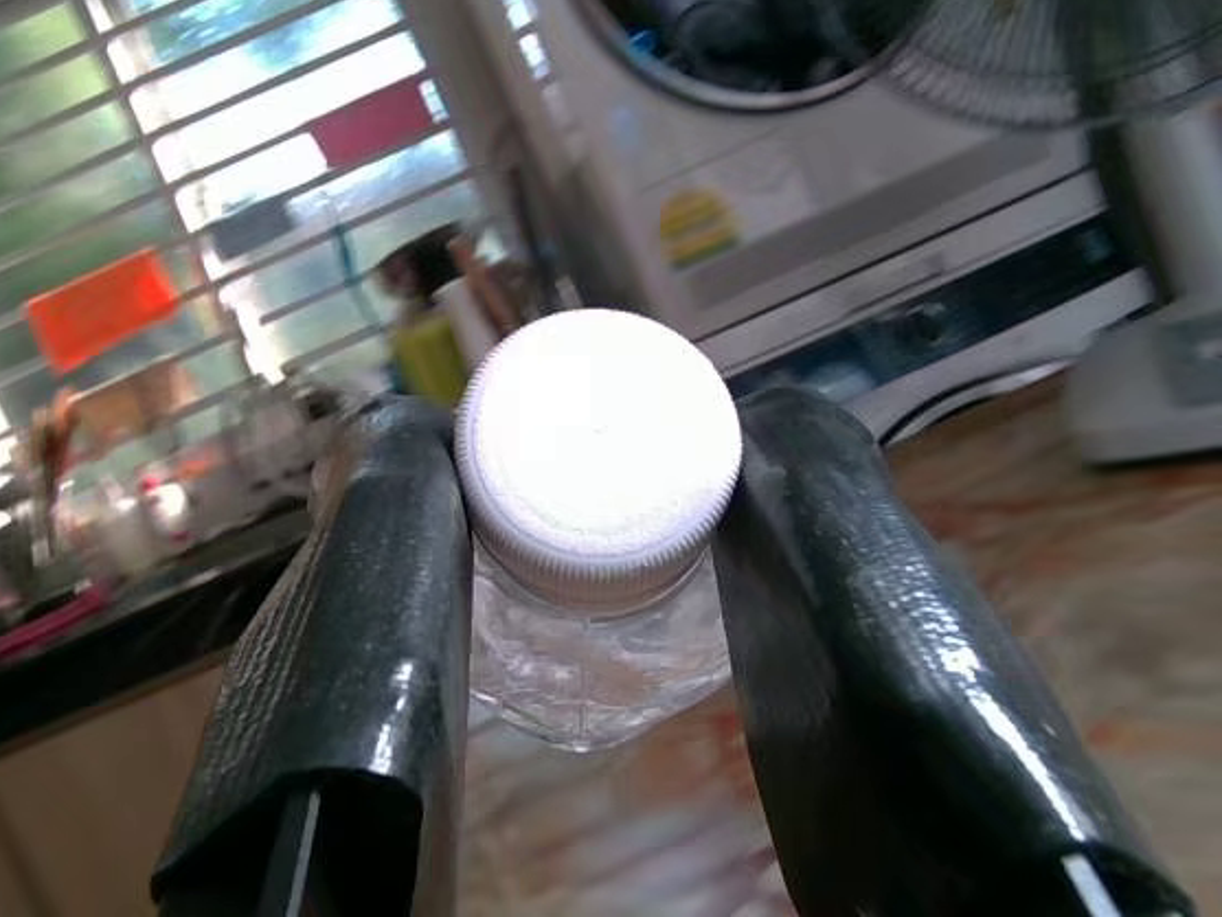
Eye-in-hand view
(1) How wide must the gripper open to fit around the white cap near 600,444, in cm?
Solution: That'd be about 2.8cm.
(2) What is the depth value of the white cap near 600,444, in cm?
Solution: About 8.7cm from the camera.
